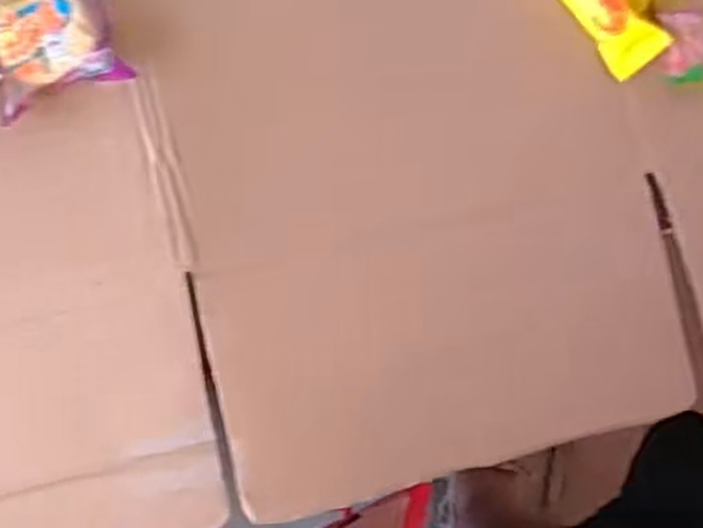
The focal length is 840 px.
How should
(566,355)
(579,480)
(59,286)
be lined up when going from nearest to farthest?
(59,286)
(566,355)
(579,480)

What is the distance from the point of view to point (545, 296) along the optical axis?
0.411 metres

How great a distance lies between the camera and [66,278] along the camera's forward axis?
13.49 inches

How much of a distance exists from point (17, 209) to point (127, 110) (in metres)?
0.063

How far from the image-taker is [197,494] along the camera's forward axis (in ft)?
1.181

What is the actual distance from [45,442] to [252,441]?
0.090 meters

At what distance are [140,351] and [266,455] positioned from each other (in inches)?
2.82

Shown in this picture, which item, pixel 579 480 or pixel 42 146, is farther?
pixel 579 480

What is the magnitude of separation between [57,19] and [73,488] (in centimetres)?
19.9

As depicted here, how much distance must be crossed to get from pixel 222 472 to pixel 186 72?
0.176 metres

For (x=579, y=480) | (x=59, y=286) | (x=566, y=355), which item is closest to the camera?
(x=59, y=286)

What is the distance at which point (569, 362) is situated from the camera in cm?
40.9

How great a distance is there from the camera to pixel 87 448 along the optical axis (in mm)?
356

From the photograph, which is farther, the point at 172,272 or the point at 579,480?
the point at 579,480

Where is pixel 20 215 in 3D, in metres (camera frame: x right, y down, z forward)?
(-0.138, -0.020, 0.339)

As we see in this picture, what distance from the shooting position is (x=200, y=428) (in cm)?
36.3

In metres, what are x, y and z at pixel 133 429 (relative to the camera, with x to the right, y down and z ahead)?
(-0.096, 0.073, 0.359)

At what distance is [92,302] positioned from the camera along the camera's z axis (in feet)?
1.137

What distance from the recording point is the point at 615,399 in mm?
406

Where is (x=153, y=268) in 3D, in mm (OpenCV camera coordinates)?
(-84, 2, 350)

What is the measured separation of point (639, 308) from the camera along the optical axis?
0.414 m

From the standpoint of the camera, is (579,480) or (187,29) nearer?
(187,29)

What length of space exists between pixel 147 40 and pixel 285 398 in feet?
0.552
